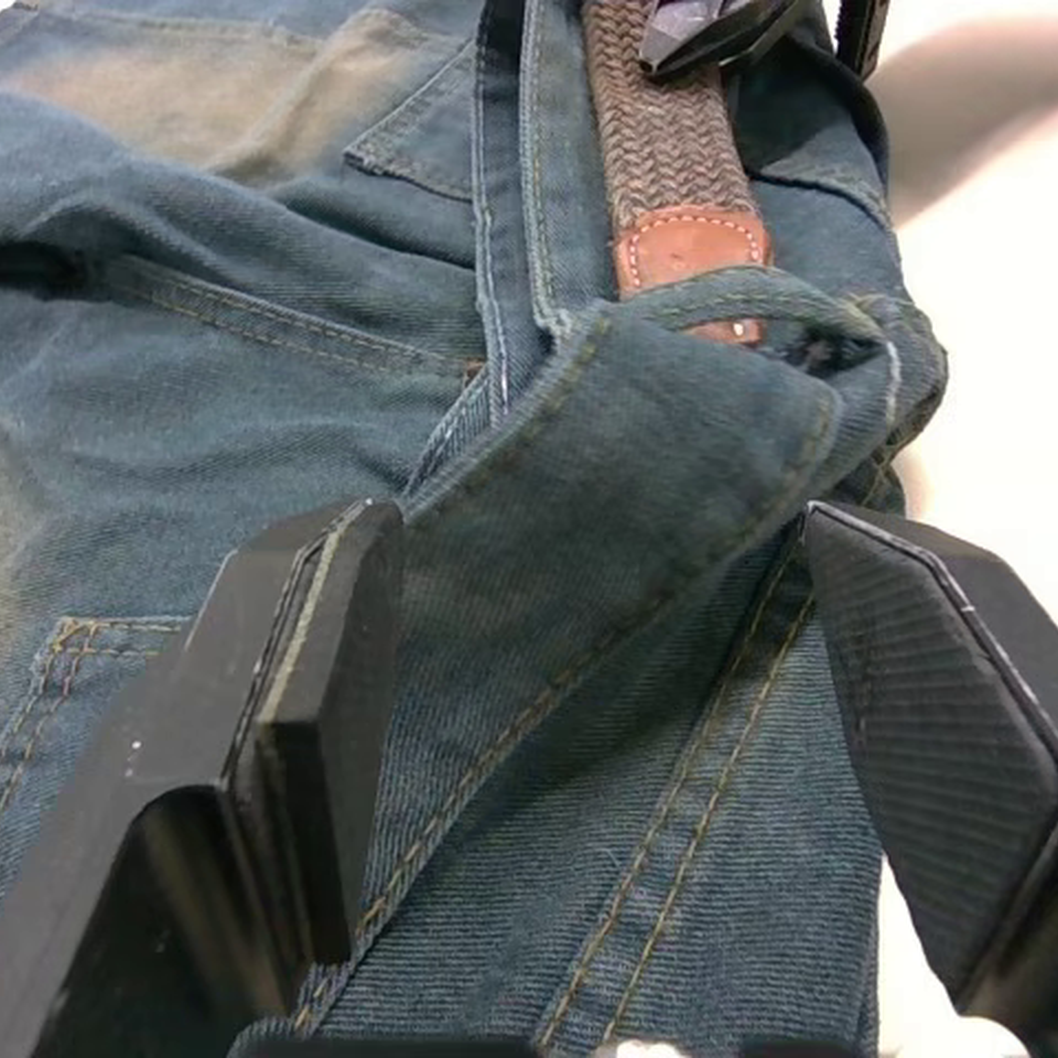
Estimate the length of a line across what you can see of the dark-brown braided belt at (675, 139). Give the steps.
Physical span ≈ 3.2 cm
Edges: (605, 150), (729, 132)
Span in pixels = √((729 − 605)² + (150 − 132)²) = 125 px
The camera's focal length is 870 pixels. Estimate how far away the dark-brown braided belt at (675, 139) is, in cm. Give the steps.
Depth = focal length × physical span / span in pixels = 870 × 3.2 / 125 = 22.3 cm
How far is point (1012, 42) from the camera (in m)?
0.294
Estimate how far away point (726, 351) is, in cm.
12.8
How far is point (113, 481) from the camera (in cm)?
19.5
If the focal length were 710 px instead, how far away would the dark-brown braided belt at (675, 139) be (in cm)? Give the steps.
Depth = focal length × physical span / span in pixels = 710 × 3.2 / 125 = 18.2 cm
